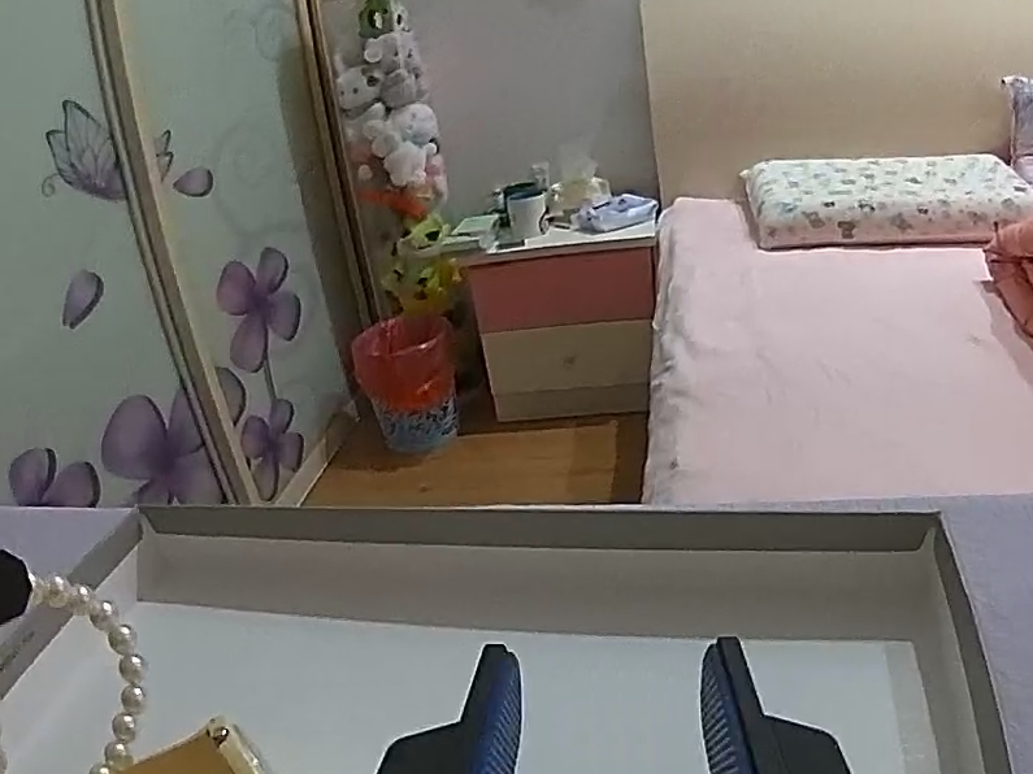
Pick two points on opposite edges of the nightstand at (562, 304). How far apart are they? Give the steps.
Physical size: about 46.8 cm
Edges: (556, 228), (572, 416)
Size in the image = sqrt((572 - 556)^2 + (416 - 228)^2) = 189 px
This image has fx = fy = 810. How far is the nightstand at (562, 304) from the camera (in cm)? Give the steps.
Distance from the camera = focal length * physical size / size in the image = 810 * 46.8 / 189 = 200.6 cm
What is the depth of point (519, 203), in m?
1.887
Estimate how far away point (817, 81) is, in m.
1.799
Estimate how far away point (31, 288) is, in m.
1.012
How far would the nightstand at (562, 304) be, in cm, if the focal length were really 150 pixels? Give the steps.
Distance from the camera = focal length * physical size / size in the image = 150 * 46.8 / 189 = 37.1 cm
